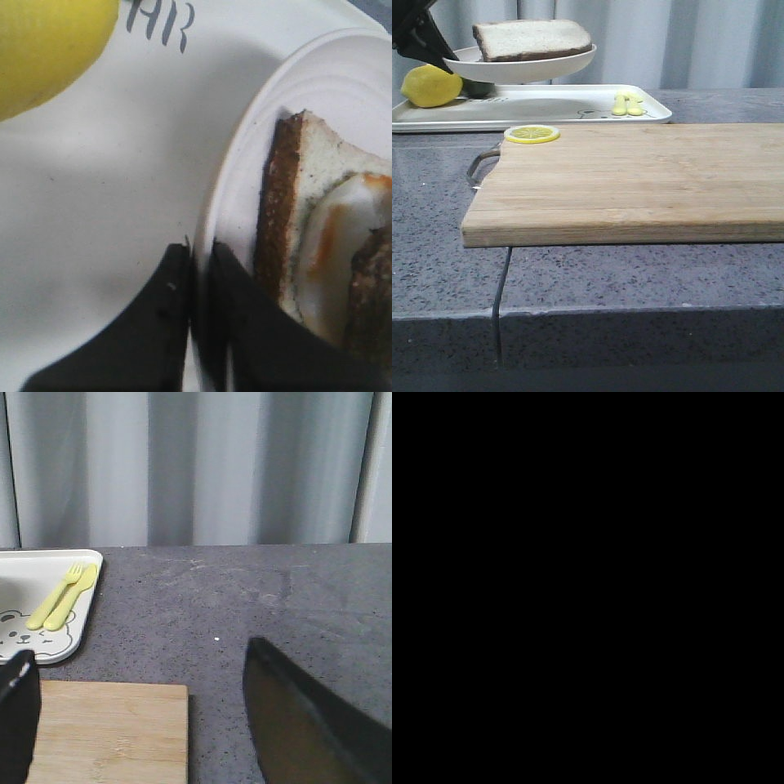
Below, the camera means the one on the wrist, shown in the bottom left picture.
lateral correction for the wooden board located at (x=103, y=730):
left
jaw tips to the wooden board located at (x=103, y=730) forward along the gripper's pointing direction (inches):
8
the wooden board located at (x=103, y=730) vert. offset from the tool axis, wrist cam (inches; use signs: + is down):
+8
